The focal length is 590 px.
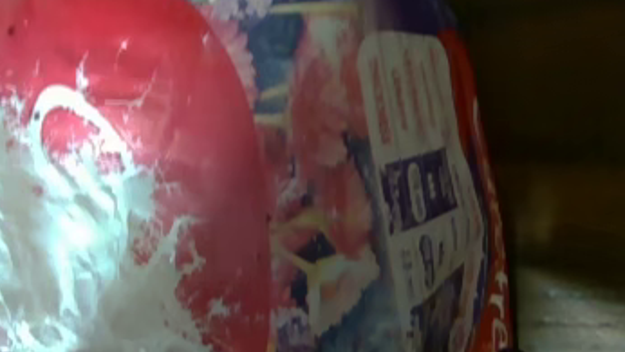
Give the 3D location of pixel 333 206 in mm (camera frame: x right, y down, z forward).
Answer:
(2, 4, 72)

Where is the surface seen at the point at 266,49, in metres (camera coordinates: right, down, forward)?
(-0.006, -0.016, 0.073)

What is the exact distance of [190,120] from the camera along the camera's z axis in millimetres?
78

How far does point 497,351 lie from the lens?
9.8 centimetres

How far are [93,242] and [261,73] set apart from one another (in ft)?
0.12

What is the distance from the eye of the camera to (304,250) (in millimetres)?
73

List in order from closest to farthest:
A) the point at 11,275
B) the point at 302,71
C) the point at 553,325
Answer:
the point at 302,71 → the point at 11,275 → the point at 553,325

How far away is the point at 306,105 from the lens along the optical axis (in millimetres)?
72

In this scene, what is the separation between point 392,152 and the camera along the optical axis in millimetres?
75

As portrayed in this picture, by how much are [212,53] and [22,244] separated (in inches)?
1.85

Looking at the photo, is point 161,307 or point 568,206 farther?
point 568,206

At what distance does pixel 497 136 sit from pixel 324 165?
0.06 metres

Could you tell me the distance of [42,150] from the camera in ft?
0.29

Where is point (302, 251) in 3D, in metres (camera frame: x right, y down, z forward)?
(-0.001, 0.009, 0.073)

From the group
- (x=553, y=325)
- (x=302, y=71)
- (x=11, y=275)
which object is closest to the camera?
(x=302, y=71)

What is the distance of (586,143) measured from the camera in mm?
111

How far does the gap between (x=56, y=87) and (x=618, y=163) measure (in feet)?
0.32

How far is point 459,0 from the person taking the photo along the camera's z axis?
0.385 feet

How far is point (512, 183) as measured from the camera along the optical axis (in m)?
0.12

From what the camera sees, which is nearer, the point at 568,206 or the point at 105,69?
the point at 105,69

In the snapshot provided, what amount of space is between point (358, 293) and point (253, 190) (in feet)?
0.06

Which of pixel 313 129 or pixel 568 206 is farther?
pixel 568 206

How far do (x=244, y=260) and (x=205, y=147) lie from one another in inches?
0.62
